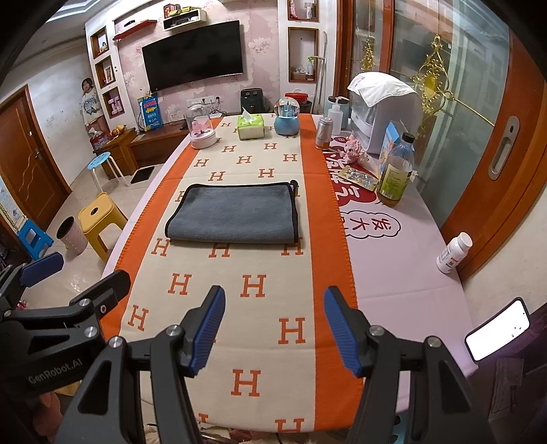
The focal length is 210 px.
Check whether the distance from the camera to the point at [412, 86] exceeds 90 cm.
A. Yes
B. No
B.
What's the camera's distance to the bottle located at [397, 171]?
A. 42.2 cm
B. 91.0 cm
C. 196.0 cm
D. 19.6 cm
A.
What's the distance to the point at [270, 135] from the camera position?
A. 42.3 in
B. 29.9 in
B.
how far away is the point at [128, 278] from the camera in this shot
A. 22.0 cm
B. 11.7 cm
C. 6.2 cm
B.
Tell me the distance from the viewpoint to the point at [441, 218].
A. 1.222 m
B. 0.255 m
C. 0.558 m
C.
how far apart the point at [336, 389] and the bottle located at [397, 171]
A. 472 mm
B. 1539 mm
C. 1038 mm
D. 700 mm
A.
